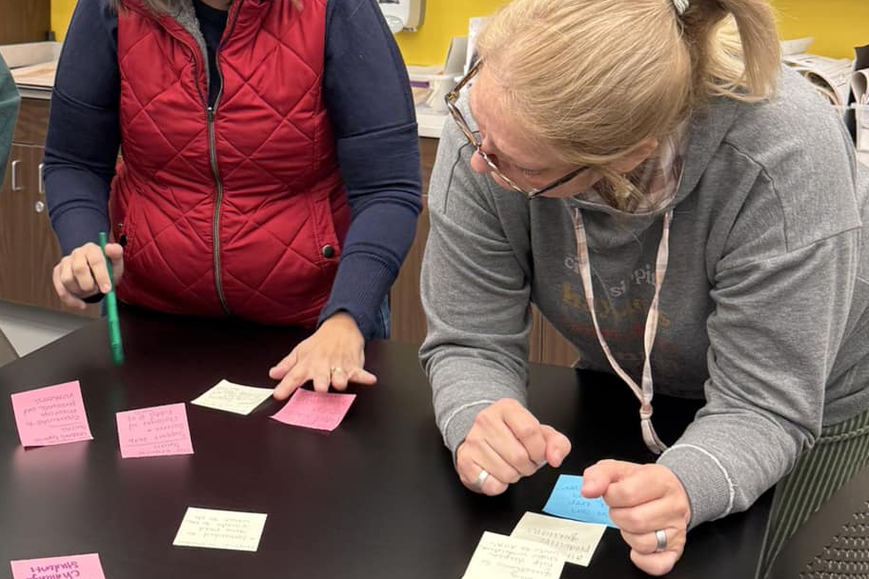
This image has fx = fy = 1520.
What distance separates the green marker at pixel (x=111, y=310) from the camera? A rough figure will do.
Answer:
Around 1.6 meters
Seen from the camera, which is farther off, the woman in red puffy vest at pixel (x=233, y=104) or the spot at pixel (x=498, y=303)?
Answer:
The woman in red puffy vest at pixel (x=233, y=104)
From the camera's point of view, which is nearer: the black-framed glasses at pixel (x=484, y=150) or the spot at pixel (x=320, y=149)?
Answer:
The black-framed glasses at pixel (x=484, y=150)
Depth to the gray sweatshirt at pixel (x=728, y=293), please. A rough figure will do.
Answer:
Around 1.3 meters
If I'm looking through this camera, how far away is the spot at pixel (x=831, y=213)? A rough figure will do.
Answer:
Around 1.3 meters
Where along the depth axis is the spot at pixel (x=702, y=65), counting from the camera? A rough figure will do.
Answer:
Around 1.3 meters
